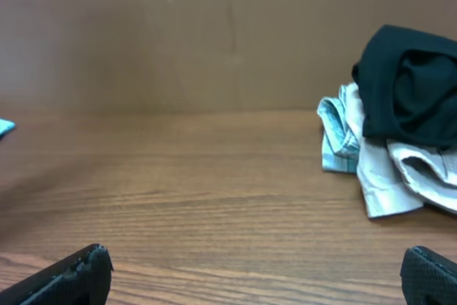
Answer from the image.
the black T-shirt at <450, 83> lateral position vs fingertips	21 cm right
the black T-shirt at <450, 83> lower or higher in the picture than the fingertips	higher
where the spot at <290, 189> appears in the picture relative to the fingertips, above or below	above
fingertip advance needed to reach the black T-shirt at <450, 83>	27 cm
